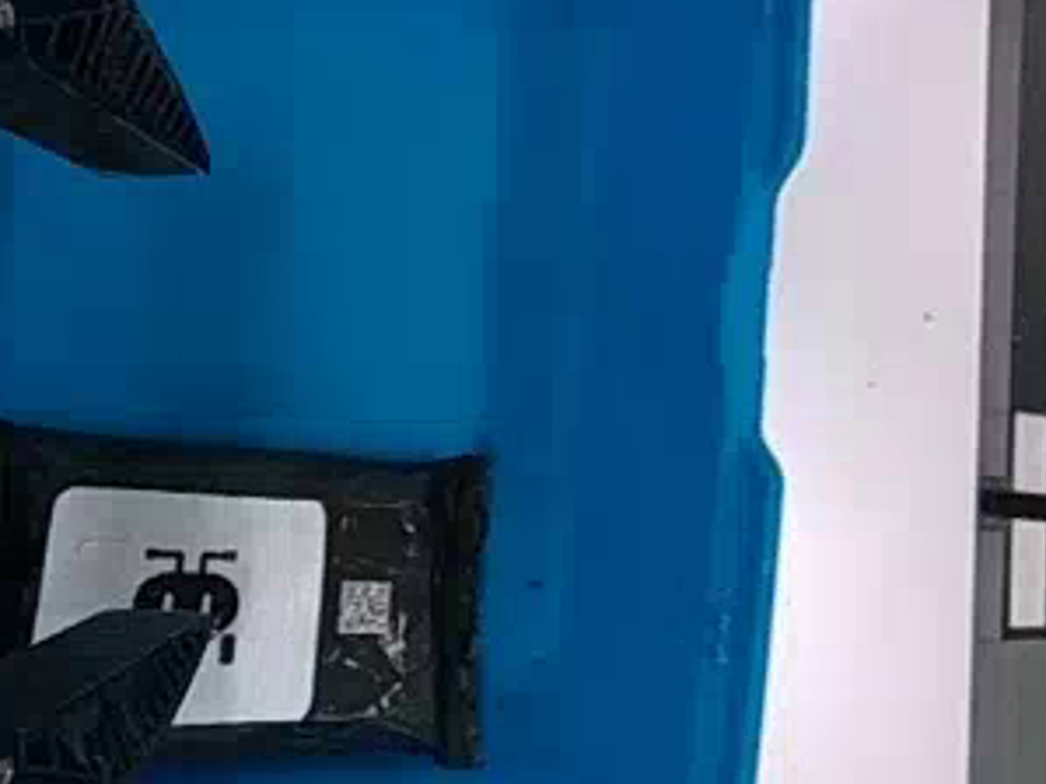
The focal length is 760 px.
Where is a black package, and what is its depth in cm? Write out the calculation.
Pixel: (320, 547)
Edge pixels: (212, 753), (235, 449)
Span in the image = sqrt((235 - 212)^2 + (753 - 449)^2) = 305 px
True span ≈ 8.2 cm
Distance from the camera = focal length * true span / span in the image = 760 * 8.2 / 305 = 20.4 cm
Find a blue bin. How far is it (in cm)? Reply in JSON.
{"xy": [453, 274], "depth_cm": 25.3}
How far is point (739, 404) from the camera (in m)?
0.211
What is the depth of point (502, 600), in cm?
25.7
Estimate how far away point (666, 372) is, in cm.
23.0
